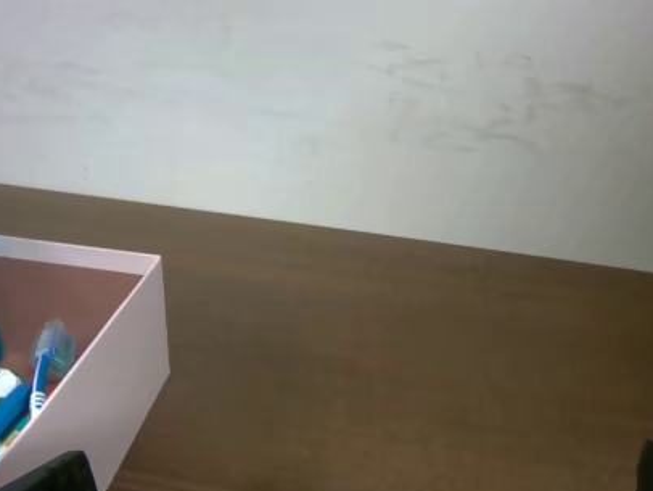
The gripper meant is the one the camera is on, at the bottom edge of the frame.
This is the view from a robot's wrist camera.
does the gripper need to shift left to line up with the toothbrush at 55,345 Yes.
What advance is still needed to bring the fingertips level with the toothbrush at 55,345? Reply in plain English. The forward distance from the fingertips along the gripper's pointing direction to the toothbrush at 55,345 is 20.4 centimetres.
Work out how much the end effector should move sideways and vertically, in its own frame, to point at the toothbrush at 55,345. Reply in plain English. To center the toothbrush at 55,345 on the tool axis, the gripper moves 18.1 centimetres left and 9.4 centimetres down.
